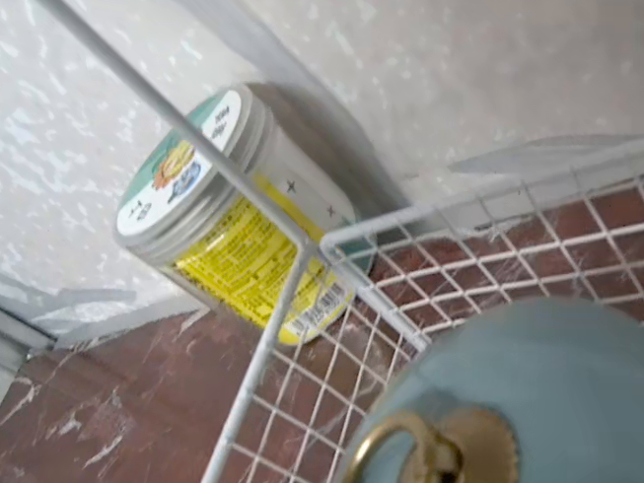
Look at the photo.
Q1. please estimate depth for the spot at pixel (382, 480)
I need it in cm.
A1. Approximately 10.3 cm.

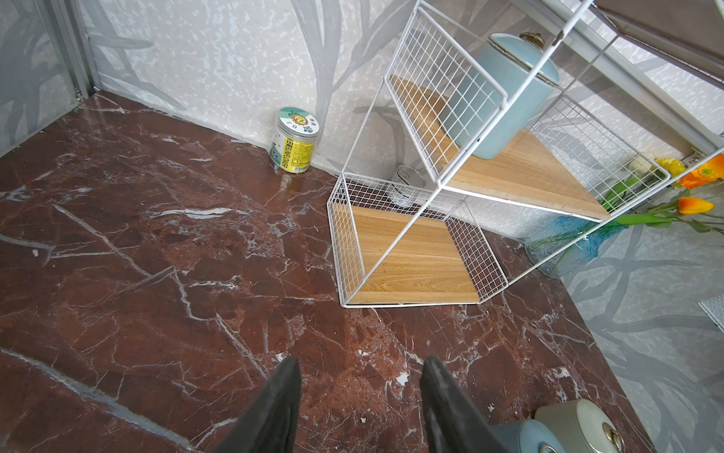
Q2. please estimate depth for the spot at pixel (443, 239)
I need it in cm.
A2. Approximately 57.3 cm.

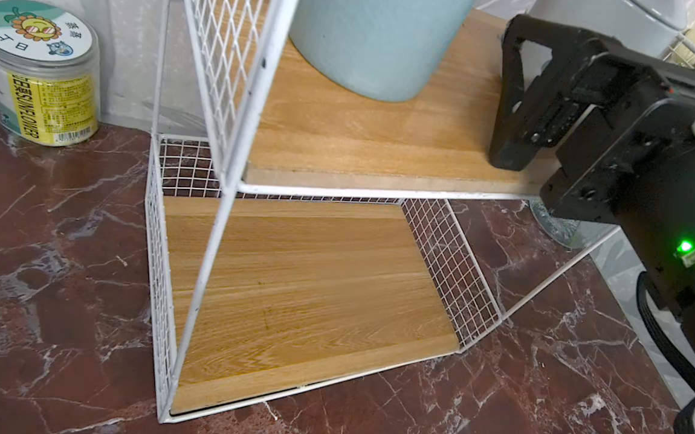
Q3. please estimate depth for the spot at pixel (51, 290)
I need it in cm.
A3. Approximately 32.5 cm.

